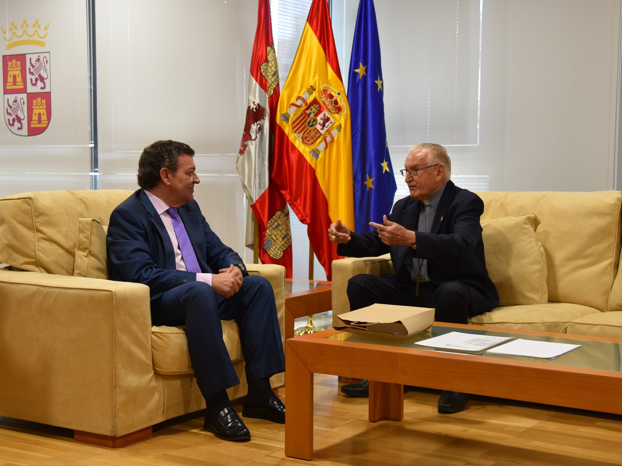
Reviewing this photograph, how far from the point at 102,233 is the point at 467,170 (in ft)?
7.59

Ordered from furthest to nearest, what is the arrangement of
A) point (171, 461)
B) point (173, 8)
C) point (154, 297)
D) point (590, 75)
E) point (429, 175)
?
point (173, 8) → point (590, 75) → point (429, 175) → point (154, 297) → point (171, 461)

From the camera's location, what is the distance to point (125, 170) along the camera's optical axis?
15.2 ft

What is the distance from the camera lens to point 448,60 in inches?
157

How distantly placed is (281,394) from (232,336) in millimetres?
488

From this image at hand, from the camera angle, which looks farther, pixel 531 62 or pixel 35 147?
pixel 35 147

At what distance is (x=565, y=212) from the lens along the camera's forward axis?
2.94 m

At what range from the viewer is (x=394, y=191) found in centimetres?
383

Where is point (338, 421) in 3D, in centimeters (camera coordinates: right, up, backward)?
(10, -69, -238)

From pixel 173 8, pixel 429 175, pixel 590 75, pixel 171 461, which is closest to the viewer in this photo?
pixel 171 461

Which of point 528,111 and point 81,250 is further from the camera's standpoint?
point 528,111

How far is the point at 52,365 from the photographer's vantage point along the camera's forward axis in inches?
85.0

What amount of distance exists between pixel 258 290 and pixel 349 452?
2.29 ft

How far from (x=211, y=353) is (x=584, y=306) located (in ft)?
5.39

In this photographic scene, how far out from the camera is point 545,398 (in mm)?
1566

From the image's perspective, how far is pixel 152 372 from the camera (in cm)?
216

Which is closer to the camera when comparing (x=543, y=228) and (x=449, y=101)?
(x=543, y=228)

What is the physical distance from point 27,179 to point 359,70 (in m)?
2.81

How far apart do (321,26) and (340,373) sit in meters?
2.62

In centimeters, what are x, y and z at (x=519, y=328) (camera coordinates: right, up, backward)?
(82, -38, -256)

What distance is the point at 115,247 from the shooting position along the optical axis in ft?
7.71

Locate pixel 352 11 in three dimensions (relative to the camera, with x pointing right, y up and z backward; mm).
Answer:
(282, 1512, -4436)

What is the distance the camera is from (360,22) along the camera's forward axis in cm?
390
